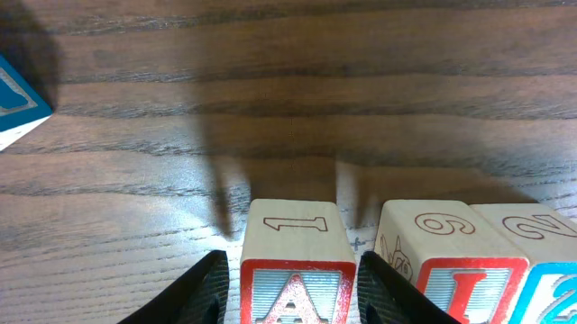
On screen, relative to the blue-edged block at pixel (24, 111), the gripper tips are lower.
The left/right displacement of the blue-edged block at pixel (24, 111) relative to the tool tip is 3 inches left.
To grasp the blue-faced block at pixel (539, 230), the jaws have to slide right.
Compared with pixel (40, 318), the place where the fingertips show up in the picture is higher.
